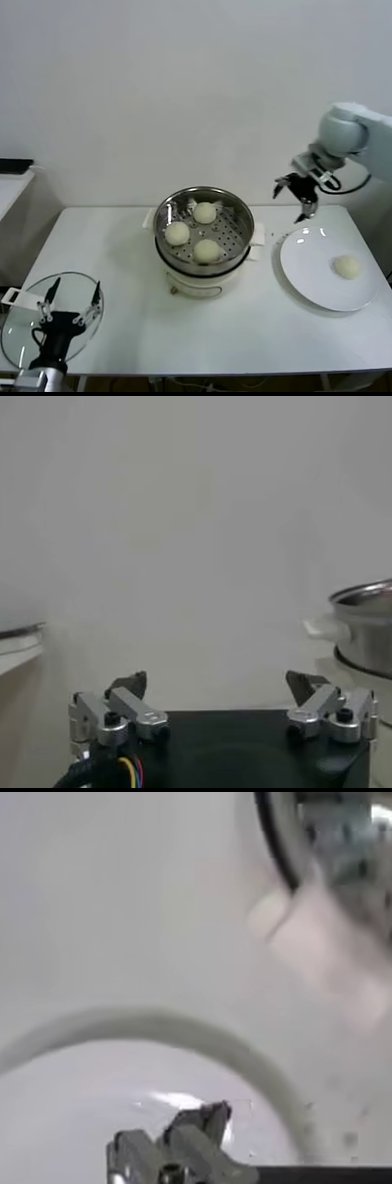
Is the point at (x=235, y=1040) out past 220mm from the camera?
Answer: Yes
The point at (x=377, y=854) nearer to the lens than the point at (x=155, y=1013)?
Answer: Yes
From the camera, how far is the point at (x=262, y=1106)?
Answer: Maybe 489mm.
Tell me the distance from the viewpoint to the point at (x=21, y=818).
Answer: About 479mm.
